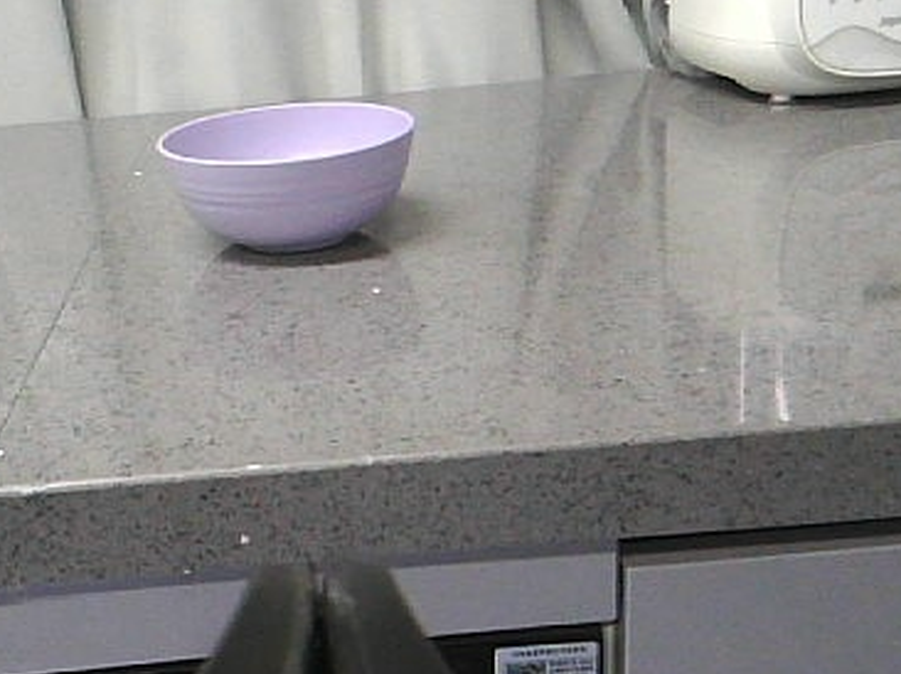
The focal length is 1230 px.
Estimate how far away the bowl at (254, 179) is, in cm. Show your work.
Real span ≈ 11.3 cm
Edges: (174, 183), (403, 173)
Apparent span = √((403 − 174)² + (183 − 173)²) = 229 px
Distance from the camera = focal length × real span / apparent span = 1230 × 11.3 / 229 = 60.7 cm
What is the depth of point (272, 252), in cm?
62.6
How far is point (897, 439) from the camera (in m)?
0.416
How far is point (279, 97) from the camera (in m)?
1.016
